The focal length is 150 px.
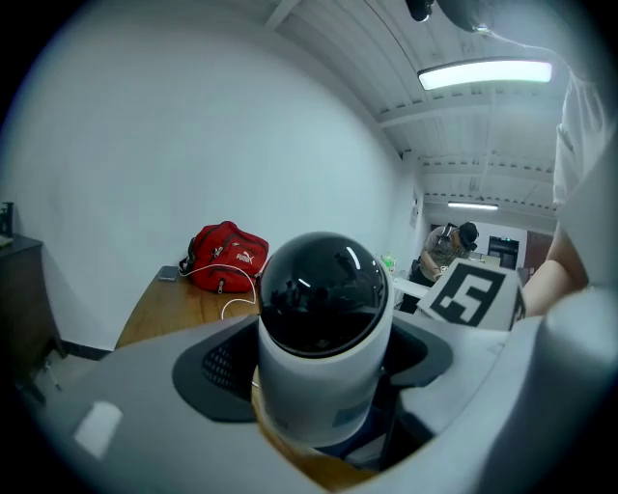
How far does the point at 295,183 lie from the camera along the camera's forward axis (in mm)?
977

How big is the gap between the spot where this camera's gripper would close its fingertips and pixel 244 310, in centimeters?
46.8

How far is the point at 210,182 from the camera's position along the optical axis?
0.65m

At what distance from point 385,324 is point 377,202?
1922 millimetres

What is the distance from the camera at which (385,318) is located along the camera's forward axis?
0.08m

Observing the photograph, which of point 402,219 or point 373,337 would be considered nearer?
point 373,337

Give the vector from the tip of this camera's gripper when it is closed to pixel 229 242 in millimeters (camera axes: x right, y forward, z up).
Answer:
(-378, 492, 66)

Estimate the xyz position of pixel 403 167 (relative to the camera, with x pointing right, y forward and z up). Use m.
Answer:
(1.631, 2.182, 1.405)

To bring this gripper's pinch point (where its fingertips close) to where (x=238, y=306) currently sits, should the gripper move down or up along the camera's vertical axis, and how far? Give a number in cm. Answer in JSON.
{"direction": "down", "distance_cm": 17.0}

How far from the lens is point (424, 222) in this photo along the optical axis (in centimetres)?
398.3

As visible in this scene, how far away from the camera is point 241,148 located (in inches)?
27.80

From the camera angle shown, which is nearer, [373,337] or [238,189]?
[373,337]

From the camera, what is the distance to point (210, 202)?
0.67 m

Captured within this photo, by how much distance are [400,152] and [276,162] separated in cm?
252.5

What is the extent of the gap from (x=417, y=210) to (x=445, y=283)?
3.06 metres

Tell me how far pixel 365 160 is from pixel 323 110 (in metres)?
0.72

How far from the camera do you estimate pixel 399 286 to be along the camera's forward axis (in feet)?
3.93

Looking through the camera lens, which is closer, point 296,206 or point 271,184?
point 271,184

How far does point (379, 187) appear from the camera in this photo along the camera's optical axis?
1.74 meters

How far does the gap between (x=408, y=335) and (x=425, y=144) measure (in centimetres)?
308.6

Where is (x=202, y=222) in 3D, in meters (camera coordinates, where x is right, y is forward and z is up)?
(-0.577, 0.658, 0.122)

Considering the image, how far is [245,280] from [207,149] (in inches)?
28.33

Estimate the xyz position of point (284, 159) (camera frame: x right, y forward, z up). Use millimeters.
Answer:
(-185, 886, 577)

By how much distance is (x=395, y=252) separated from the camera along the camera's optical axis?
6.899ft

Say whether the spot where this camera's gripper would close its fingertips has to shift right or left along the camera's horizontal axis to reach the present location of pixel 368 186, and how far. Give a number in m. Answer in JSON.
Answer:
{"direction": "right", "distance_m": 0.644}

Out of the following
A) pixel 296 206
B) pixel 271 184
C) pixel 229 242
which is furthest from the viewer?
pixel 296 206

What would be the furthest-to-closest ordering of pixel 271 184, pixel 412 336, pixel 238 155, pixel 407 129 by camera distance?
pixel 407 129 > pixel 271 184 > pixel 238 155 > pixel 412 336
